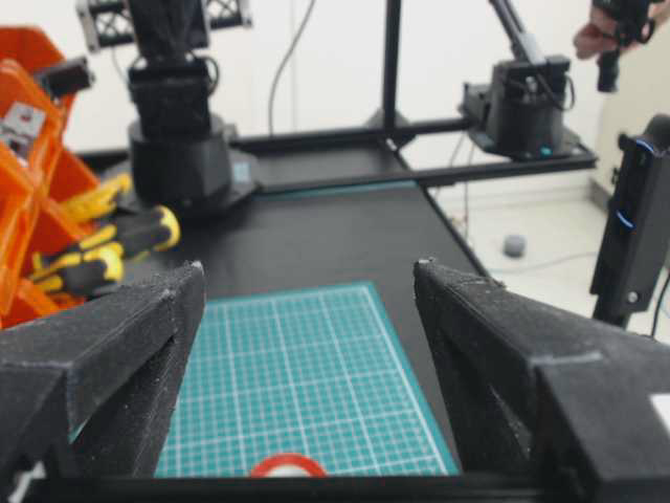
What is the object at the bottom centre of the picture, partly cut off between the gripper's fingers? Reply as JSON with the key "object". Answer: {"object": "red ring that looks like a roll of tape"}
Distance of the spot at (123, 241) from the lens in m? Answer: 0.453 metres
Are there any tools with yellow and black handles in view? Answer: Yes, on the left
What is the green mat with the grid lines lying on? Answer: A black tabletop
